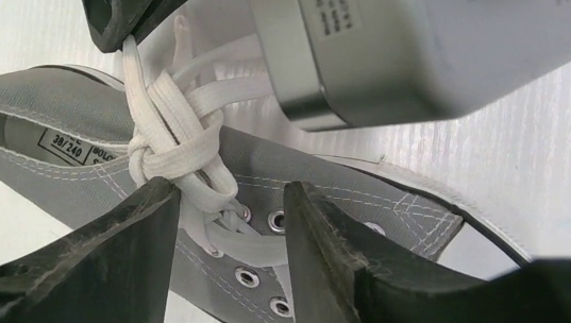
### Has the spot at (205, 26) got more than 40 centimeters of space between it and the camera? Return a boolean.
False

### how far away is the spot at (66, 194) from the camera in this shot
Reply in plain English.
The spot at (66, 194) has a depth from the camera of 17.1 centimeters.

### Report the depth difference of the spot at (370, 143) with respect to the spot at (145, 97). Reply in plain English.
Seen from the camera, the spot at (370, 143) lies further off than the spot at (145, 97) by about 5.4 centimeters.

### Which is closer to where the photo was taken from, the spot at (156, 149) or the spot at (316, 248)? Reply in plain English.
Out of the spot at (156, 149) and the spot at (316, 248), closest to the camera is the spot at (316, 248).

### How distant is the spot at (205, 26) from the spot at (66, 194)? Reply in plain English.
The direct distance between the spot at (66, 194) and the spot at (205, 26) works out to 10.0 centimeters.

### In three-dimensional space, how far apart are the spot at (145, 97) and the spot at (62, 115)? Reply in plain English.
As the crow flies, the spot at (145, 97) to the spot at (62, 115) is 4.2 centimeters.

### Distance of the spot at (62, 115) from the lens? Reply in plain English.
The distance between the lens and the spot at (62, 115) is 16.8 centimeters.

